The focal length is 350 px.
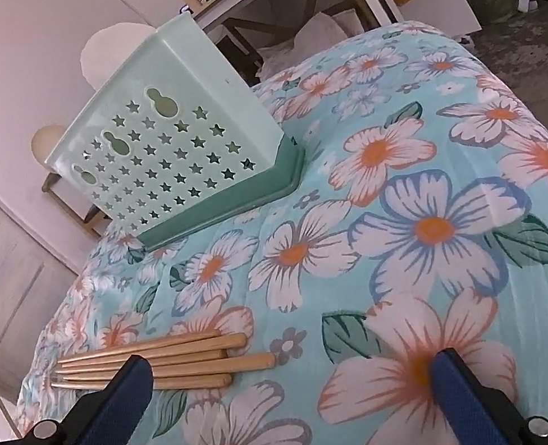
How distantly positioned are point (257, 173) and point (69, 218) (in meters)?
1.692

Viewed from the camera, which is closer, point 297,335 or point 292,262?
point 297,335

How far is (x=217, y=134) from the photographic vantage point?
0.219 meters

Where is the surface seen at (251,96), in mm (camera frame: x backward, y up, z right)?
(-233, 89, -16)

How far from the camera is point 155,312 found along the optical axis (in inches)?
9.05

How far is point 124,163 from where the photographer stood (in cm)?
24.9

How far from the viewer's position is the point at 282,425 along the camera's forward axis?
0.364 ft

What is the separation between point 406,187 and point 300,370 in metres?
0.093

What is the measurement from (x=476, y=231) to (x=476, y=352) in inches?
1.82

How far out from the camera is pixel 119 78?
0.192 m

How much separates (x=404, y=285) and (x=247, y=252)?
10.9 centimetres

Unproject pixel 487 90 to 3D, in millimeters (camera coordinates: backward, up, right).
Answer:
(-177, 87, 131)

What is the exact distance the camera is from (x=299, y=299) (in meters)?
0.151

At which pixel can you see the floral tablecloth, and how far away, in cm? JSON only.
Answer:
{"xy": [434, 239], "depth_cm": 12.3}

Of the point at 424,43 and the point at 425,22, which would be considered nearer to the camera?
the point at 424,43

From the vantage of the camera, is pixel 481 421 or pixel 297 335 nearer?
pixel 481 421

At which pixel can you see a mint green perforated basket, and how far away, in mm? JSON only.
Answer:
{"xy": [176, 143], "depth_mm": 228}

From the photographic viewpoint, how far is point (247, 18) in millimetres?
1833

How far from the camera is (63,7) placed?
170.0cm
